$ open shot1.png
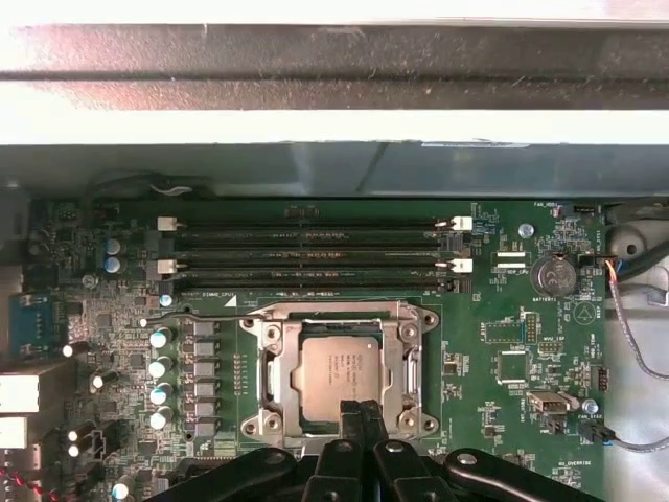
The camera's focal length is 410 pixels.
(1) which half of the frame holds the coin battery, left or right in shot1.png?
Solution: Right.
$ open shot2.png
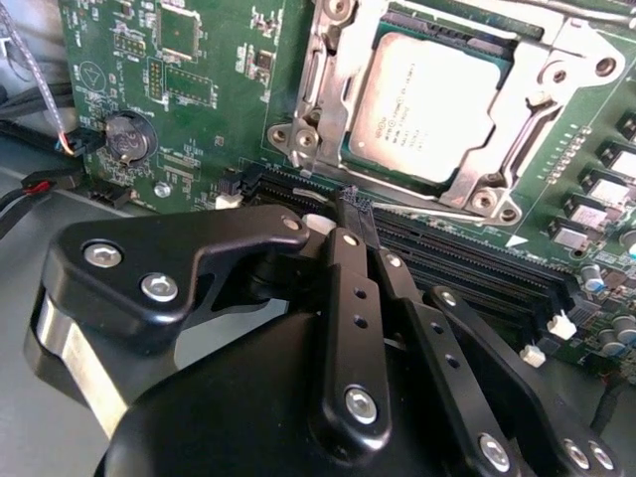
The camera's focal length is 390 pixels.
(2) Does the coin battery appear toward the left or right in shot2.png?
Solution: Left.
